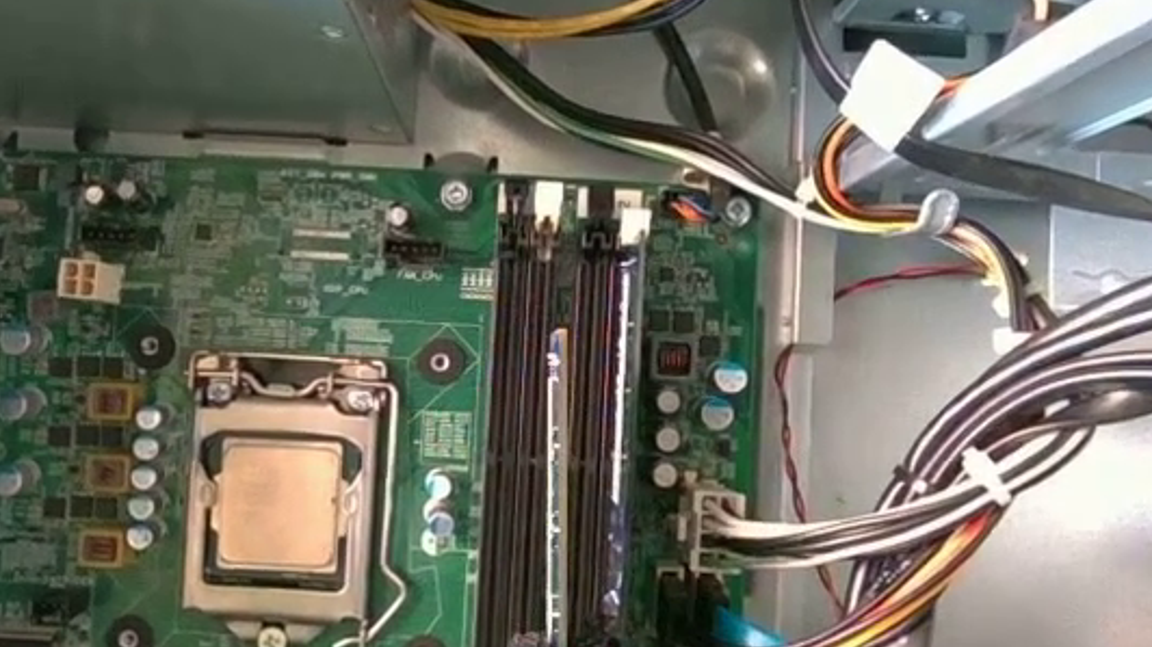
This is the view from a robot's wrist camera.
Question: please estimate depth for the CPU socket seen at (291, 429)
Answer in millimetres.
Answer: 216

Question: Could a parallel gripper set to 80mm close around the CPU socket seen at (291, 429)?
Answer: yes

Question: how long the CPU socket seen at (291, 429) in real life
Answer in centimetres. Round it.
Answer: 7

